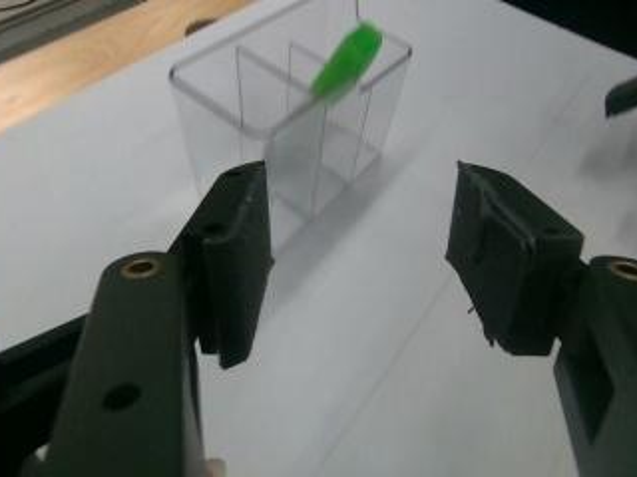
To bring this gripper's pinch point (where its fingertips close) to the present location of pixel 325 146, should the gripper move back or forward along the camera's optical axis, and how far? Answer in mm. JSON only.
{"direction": "forward", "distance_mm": 121}

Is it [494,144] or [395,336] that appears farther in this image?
[494,144]

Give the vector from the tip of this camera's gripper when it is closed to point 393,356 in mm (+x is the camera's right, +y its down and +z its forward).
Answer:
(33, 69, 126)

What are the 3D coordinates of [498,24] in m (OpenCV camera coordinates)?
(0.187, -0.222, 0.439)

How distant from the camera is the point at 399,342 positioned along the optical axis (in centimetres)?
23.8

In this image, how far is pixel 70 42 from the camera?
393 mm

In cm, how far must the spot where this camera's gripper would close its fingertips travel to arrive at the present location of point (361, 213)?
18.1

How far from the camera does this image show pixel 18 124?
30.7cm

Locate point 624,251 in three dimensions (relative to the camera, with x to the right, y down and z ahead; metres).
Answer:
(0.210, 0.009, 0.288)

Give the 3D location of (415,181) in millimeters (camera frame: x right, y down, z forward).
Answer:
(69, -40, 307)

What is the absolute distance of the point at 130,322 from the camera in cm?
6.5

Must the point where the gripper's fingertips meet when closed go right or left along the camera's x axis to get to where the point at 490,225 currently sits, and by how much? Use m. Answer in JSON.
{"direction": "right", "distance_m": 0.030}

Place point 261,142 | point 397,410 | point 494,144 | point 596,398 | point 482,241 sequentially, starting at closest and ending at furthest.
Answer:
point 596,398, point 482,241, point 261,142, point 397,410, point 494,144

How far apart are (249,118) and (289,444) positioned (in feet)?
0.573

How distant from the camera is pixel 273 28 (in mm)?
229

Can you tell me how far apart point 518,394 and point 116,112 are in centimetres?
32.5

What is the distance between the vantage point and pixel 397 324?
24.5 cm

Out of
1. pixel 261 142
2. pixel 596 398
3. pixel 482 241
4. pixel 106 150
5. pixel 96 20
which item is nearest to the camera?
pixel 596 398

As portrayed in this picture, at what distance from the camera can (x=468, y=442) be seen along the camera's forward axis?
212mm

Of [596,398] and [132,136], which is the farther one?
[132,136]

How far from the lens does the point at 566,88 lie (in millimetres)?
388

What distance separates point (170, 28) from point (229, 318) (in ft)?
1.366

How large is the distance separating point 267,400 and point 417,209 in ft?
0.514

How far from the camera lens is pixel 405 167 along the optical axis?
31.3 cm

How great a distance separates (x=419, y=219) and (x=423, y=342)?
0.086m

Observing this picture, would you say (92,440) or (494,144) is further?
(494,144)

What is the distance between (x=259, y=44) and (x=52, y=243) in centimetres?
16.5
